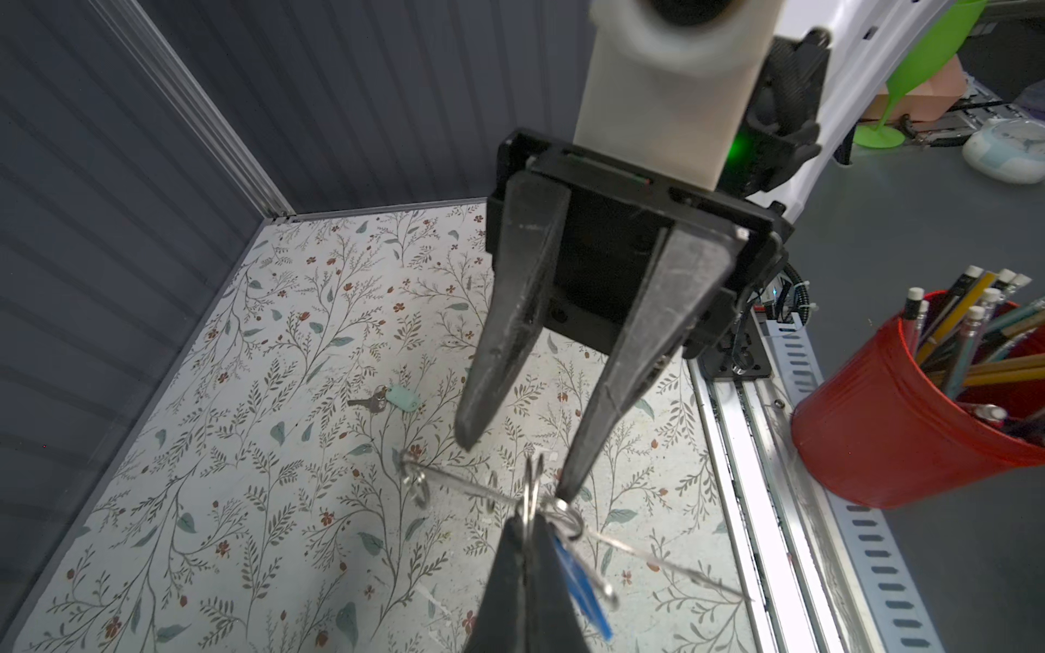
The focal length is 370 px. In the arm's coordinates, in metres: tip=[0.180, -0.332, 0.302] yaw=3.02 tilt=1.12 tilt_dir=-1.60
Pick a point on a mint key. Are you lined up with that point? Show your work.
Mint key: at (399, 399)
Where the gripper would land if it went straight down: (578, 598)
Offset right in the image ≈ -0.202 m
Offset up in the image ≈ 0.192 m
Image right, in the arm's axes = (cos(yaw), sin(yaw)) = (cos(3.02), sin(3.02)) = (-0.993, 0.121)
Image up, in the arm's axes = (-sin(yaw), cos(yaw)) = (-0.121, -0.993)
Move = offset right · image right + offset up · image up = -0.202 · (-0.993, 0.121) + 0.192 · (-0.121, -0.993) = (0.177, -0.215) m
New position = tip + move = (0.180, -0.332) + (0.177, -0.215) = (0.357, -0.547) m
Length of the move = √(0.177² + (-0.215)²) = 0.278 m
Lined up (within 0.02 m)? 0.278 ≥ 0.02, so no
